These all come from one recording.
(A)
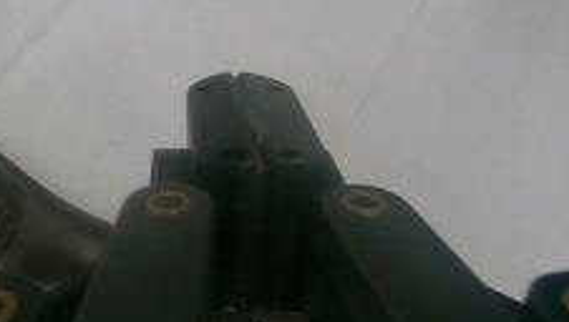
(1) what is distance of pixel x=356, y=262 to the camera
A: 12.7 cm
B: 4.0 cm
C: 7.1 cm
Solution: C
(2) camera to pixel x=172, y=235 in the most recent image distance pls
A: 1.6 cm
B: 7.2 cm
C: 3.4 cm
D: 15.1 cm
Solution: B
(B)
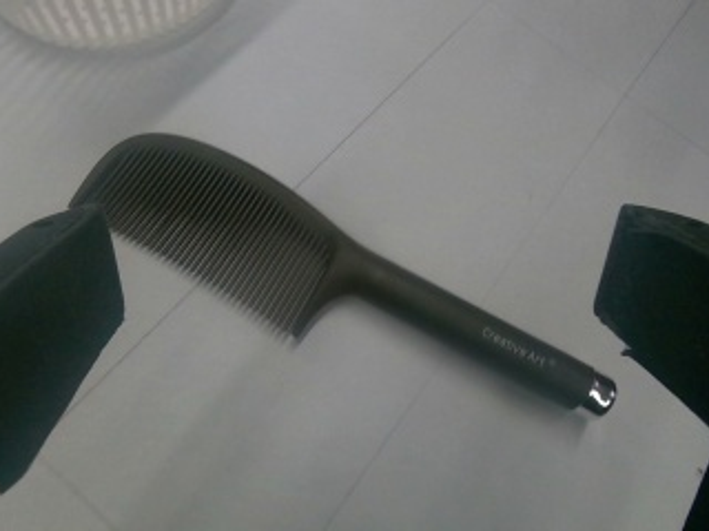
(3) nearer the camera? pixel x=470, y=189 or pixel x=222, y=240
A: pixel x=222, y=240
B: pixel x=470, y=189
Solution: A
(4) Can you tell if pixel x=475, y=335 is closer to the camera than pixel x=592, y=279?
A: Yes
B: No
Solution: A
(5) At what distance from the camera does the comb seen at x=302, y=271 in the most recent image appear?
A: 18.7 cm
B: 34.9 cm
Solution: A
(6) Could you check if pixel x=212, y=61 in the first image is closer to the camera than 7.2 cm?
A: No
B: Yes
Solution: A
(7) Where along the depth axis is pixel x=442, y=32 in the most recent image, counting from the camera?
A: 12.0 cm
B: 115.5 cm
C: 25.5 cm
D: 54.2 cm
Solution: C
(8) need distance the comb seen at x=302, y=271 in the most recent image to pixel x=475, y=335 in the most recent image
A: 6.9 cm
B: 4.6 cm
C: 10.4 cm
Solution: A
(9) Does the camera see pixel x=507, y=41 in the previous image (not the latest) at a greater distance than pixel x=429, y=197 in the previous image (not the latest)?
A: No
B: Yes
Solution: B
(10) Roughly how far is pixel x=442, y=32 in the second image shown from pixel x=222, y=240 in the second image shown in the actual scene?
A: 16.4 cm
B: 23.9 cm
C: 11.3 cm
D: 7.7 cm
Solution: A
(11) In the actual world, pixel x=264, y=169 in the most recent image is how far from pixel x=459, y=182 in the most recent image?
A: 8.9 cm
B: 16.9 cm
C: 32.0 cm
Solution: A
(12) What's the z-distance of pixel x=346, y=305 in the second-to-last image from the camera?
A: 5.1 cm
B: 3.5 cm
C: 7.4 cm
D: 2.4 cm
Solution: C
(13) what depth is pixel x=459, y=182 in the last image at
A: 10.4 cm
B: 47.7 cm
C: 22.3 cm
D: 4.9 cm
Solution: C
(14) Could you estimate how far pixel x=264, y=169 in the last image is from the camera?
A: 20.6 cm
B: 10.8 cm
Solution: A
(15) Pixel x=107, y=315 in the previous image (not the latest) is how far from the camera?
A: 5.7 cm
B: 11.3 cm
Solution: A
